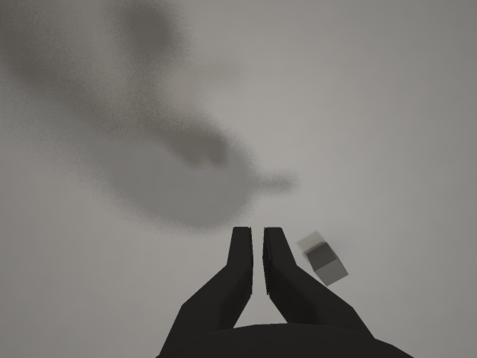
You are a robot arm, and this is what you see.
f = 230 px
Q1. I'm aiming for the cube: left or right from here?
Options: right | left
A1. right

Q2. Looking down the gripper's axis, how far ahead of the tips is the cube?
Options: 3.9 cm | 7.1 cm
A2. 3.9 cm

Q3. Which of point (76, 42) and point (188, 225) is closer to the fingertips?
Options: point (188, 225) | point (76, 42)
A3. point (188, 225)

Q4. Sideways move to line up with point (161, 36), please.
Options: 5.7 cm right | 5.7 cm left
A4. 5.7 cm left

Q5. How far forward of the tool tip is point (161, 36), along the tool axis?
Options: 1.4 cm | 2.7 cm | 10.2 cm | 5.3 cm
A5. 5.3 cm

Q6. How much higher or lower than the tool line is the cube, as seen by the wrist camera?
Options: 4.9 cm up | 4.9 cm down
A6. 4.9 cm down

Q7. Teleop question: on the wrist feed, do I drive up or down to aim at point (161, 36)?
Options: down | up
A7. up

